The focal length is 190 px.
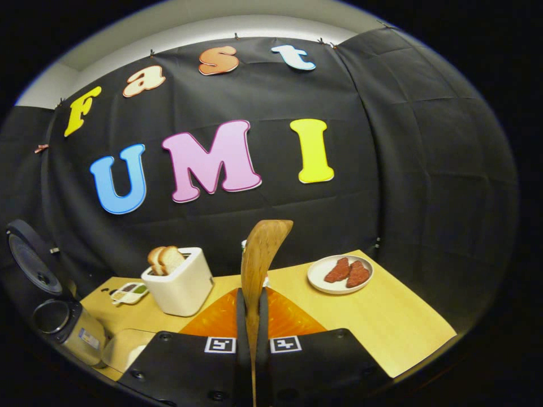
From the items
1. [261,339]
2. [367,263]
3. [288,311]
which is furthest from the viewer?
[367,263]

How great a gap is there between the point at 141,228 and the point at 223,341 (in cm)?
76.9

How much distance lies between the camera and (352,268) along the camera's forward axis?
19.53 inches

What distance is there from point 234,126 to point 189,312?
29.50 inches

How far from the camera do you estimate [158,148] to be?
1.971 ft

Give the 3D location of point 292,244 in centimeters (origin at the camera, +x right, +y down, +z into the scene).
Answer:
(9.2, 19.5, 73.9)

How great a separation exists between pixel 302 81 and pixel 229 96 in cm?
36.9

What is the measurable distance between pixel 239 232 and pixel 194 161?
0.362 metres

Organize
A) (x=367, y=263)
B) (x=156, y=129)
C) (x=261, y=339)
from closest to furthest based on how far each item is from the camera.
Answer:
(x=261, y=339), (x=367, y=263), (x=156, y=129)

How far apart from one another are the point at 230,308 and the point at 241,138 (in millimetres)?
674

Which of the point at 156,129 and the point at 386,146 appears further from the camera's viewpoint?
the point at 386,146

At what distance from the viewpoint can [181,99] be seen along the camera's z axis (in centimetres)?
59.1

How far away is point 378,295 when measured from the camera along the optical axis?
1.191 ft

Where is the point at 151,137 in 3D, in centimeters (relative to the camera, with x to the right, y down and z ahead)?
(-49.1, -32.5, 58.8)

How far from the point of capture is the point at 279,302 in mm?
110

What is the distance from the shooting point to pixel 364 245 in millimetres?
815

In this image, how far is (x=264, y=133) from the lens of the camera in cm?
67.1

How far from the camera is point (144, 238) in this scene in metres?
0.623

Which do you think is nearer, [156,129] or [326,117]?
[156,129]

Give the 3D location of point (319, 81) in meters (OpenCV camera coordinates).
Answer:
(0.263, -0.694, 0.686)

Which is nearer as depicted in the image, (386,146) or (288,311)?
(288,311)

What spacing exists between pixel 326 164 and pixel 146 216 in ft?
2.632

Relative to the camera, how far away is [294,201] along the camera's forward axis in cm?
71.9
